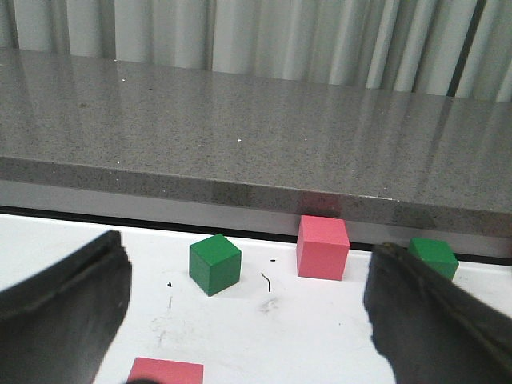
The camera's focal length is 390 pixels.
If a visual-servo error is the green cube @ [216, 259]'s pixel position minus the red block @ [322, 242]'s, does the x part of that error point left or right? Answer: Left.
From the camera's angle, does the red block @ [322, 242] head right if it's pushed at the green cube @ [216, 259]? Answer: No.
